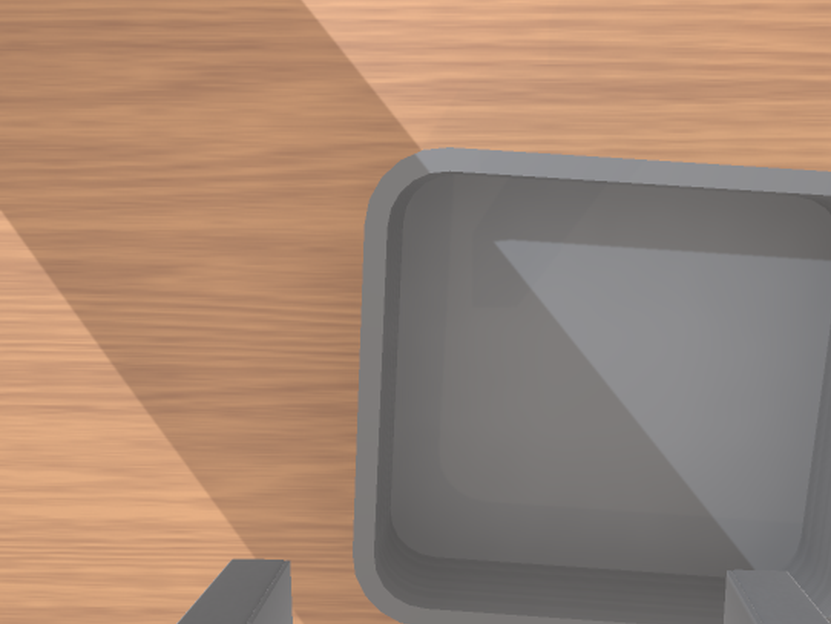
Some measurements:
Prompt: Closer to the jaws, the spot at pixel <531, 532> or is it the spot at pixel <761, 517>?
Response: The spot at pixel <531, 532>

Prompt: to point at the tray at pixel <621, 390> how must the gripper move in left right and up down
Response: 3.0 centimeters to the right and 2.0 centimeters up

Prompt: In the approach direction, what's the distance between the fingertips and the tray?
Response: 6.7 centimeters

